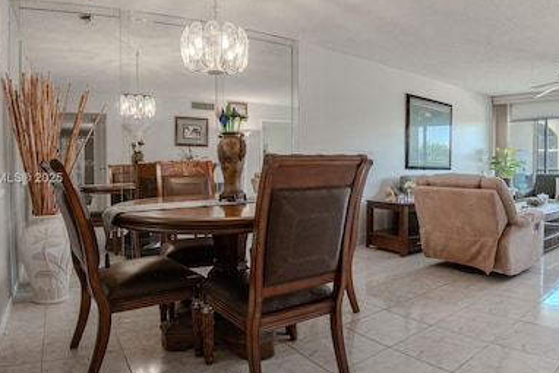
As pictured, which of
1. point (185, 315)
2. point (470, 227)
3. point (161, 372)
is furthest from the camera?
point (470, 227)

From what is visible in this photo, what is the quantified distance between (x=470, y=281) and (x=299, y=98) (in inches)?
99.6

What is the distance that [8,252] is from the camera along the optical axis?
317cm

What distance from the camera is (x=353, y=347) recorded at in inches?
84.2

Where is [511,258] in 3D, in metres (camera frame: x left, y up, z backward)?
(-1.97, -0.61, -3.17)

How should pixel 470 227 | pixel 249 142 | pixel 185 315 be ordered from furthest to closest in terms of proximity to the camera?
pixel 249 142 > pixel 470 227 > pixel 185 315

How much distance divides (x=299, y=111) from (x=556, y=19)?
2.61m

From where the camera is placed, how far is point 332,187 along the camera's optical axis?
5.26 ft

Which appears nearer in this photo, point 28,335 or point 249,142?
point 28,335

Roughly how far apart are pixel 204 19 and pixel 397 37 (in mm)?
1917

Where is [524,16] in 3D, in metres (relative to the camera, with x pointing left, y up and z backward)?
(-2.15, 1.49, -3.22)

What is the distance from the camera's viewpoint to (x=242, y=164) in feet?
8.03

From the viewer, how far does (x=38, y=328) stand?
2650 millimetres

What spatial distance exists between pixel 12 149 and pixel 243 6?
7.08 ft

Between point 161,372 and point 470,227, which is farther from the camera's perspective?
point 470,227

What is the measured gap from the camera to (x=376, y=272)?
367 centimetres

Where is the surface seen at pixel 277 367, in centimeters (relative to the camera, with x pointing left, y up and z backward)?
(-1, -87, -198)

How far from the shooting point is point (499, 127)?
7.40 meters

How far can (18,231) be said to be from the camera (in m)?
3.64

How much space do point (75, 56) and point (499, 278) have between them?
166 inches

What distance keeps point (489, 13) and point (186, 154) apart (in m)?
3.06

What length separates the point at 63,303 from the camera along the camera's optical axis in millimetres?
3114

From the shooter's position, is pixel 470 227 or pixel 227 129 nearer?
pixel 227 129
